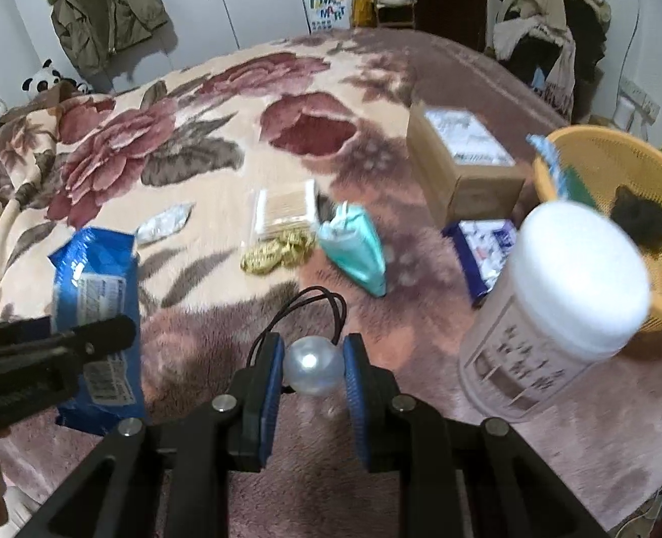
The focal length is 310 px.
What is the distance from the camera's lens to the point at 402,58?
605 mm

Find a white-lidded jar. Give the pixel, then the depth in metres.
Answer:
(566,302), 0.118 metres

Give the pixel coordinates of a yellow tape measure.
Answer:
[279,250]

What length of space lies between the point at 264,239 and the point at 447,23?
2.418m

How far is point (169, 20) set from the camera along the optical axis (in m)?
1.052

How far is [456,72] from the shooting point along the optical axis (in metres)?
0.554

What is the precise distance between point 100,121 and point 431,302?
1185 mm

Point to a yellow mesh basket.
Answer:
(617,210)

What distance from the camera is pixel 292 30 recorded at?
1296 millimetres

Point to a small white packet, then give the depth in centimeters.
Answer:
(161,221), 37.2 centimeters

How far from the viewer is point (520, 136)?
402mm

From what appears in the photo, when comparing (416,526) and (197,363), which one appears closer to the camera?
(416,526)

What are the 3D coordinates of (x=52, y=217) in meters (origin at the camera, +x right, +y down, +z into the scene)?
(-0.702, -0.133, 0.544)

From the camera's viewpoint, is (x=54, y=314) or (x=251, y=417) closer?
(x=251, y=417)

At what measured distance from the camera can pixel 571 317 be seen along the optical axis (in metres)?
0.116

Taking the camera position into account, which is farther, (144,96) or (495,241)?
(144,96)

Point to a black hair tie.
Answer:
(313, 368)

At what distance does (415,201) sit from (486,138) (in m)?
0.122

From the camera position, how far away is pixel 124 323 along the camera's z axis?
13.9 centimetres

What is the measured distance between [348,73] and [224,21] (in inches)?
46.57

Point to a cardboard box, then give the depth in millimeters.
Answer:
[462, 154], 292 millimeters

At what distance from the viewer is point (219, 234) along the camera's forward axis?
0.362 meters

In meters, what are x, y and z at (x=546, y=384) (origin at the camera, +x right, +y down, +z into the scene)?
(0.130, 0.068, 0.144)
